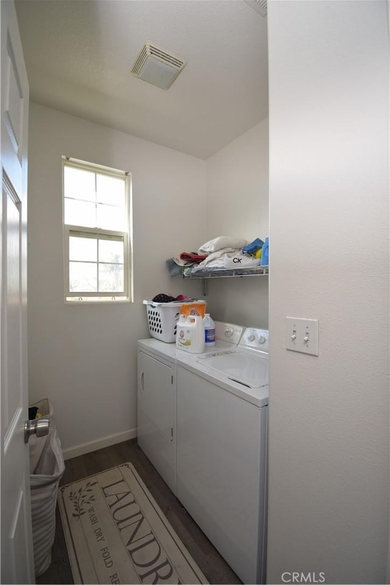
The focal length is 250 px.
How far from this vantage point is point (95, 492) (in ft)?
5.55

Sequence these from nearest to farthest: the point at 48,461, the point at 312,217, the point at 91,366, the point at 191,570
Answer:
the point at 312,217 → the point at 191,570 → the point at 48,461 → the point at 91,366

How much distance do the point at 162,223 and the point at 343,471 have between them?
2.18 meters

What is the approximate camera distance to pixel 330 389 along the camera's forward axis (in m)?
0.82

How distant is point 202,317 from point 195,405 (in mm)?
640

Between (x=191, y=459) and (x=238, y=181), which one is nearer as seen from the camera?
(x=191, y=459)

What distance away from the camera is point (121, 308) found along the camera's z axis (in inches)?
86.8

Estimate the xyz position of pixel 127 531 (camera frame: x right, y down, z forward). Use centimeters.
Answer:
(-38, 134, 142)

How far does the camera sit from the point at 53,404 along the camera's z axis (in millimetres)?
1923

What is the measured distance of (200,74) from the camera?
62.5 inches

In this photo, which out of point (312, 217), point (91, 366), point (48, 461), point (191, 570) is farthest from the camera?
point (91, 366)

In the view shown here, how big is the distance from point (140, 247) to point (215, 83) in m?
1.32

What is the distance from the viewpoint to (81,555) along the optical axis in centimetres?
130

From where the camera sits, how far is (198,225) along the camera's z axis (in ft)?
8.75

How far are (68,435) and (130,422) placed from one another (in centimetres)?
50

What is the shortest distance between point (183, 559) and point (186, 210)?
255 centimetres

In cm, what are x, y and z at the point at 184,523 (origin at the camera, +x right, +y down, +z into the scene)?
(-6, 134, 146)

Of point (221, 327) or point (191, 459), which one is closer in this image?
point (191, 459)

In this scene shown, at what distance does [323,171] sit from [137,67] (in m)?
1.41

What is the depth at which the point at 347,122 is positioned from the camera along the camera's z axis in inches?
30.7

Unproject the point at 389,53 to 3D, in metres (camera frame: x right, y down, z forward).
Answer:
(0.53, -0.65, 0.68)

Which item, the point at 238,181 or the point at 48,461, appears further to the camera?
the point at 238,181

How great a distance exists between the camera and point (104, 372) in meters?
2.13
